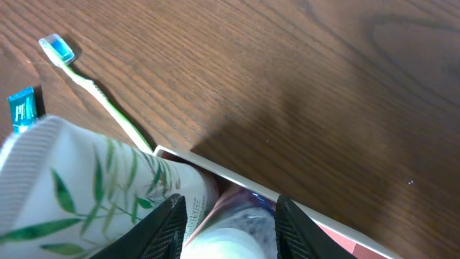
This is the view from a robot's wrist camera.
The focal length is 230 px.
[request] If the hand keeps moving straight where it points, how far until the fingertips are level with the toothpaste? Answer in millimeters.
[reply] 172mm
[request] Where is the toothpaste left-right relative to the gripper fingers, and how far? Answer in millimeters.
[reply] 231mm to the left
